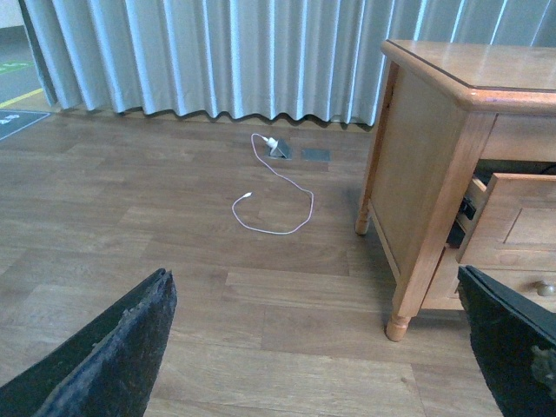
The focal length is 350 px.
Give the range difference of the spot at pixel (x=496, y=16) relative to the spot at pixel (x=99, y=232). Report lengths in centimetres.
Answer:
about 48.8 centimetres
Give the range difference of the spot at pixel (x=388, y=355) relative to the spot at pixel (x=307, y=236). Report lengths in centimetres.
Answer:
about -32.7 centimetres
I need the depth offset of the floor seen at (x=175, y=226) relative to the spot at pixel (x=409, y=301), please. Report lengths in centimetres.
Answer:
about 39.9 centimetres
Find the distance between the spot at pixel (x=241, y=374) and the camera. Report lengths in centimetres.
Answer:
about 64.2 centimetres
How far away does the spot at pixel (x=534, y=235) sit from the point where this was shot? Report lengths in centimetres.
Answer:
about 49.9 centimetres
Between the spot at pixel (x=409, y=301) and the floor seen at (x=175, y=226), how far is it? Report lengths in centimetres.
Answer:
about 68.7 centimetres
